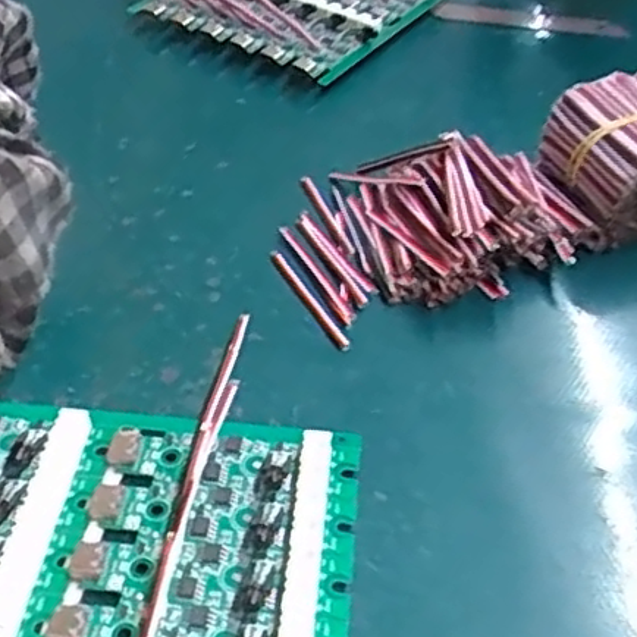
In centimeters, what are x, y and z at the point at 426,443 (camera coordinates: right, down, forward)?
(2.9, 3.3, 22.8)

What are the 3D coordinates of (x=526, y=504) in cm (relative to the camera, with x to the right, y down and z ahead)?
(5.2, 4.7, 21.7)

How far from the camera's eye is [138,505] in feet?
0.694

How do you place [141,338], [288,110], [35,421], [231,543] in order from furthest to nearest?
[288,110] > [141,338] > [35,421] > [231,543]

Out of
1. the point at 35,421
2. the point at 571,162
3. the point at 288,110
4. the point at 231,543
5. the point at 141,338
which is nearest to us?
the point at 231,543

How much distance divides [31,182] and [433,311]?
0.124m

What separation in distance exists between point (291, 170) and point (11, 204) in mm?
132

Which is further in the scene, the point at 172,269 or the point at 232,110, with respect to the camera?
the point at 232,110

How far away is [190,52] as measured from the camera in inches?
15.16

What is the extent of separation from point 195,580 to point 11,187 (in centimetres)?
10.0

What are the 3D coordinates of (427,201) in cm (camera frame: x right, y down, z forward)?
(3.6, -3.8, 28.1)

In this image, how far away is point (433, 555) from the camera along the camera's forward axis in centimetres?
20.6

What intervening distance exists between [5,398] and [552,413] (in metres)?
0.149

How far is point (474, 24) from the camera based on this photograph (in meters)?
0.421

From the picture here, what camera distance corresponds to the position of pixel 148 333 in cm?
25.8

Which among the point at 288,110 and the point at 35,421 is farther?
the point at 288,110

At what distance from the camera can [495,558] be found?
0.675ft

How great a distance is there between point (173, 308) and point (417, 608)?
0.388ft

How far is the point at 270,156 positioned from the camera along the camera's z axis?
1.083 feet

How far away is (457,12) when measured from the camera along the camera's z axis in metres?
0.417

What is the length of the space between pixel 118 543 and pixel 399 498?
6.9 centimetres

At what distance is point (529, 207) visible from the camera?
10.34 inches

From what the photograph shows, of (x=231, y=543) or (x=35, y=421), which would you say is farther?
(x=35, y=421)
